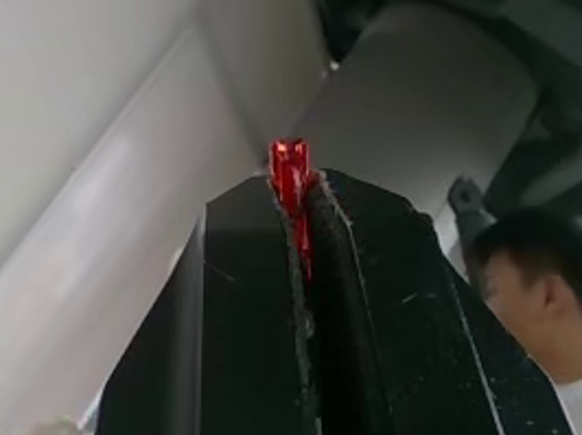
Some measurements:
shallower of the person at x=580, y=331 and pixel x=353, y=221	Pixel x=353, y=221
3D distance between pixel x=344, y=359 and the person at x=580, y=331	47 inches
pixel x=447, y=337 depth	3 inches
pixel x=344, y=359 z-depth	3 inches
